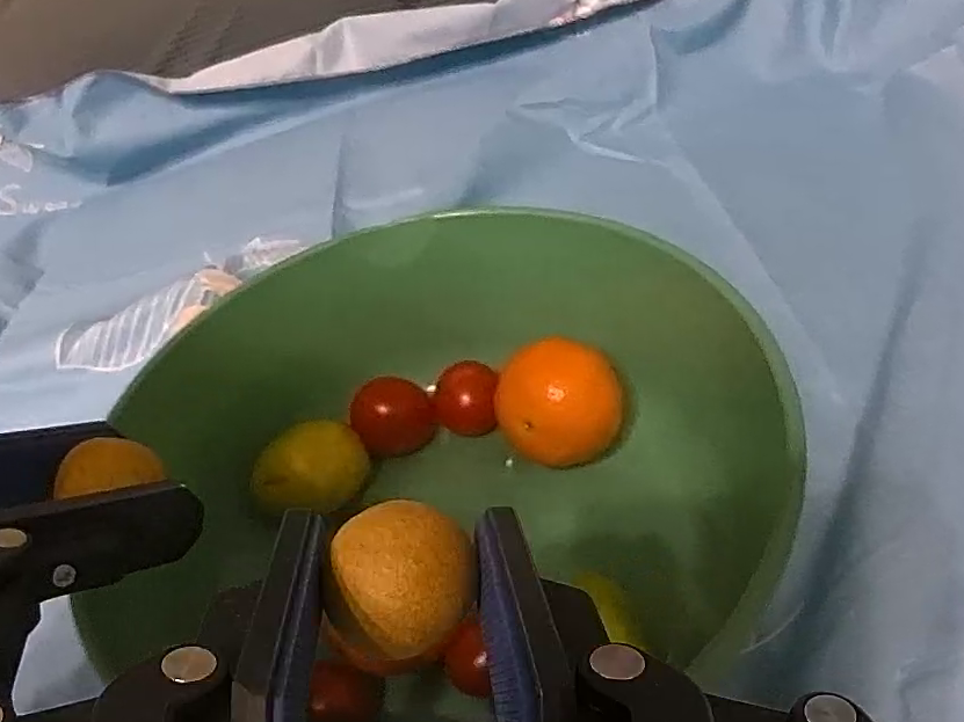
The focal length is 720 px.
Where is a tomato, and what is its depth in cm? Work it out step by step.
Pixel: (393, 416)
Opposite edges: (348, 416), (435, 416)
Apparent size = 435 − 348 = 87 px
True size ≈ 3.3 cm
Depth = focal length × true size ÷ apparent size = 720 × 3.3 ÷ 87 = 27.3 cm
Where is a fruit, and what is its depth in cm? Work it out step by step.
Pixel: (562, 389)
Opposite edges: (495, 401), (624, 401)
Apparent size = 624 − 495 = 129 px
True size ≈ 4.4 cm
Depth = focal length × true size ÷ apparent size = 720 × 4.4 ÷ 129 = 24.6 cm
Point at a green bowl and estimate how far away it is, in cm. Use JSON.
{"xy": [683, 515], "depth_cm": 21.4}
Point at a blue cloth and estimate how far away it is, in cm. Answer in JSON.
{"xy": [948, 148], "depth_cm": 33.6}
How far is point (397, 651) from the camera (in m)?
0.10
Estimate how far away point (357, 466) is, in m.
0.26
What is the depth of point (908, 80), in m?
0.38
